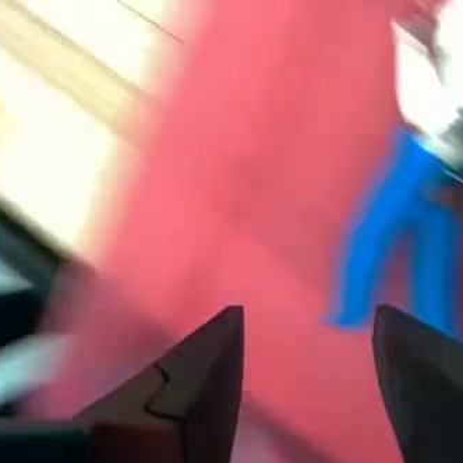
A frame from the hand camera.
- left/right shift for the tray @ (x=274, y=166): Left 1.0 cm.
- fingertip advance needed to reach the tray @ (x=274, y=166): 9.3 cm.
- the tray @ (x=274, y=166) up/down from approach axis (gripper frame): Up 2.1 cm.
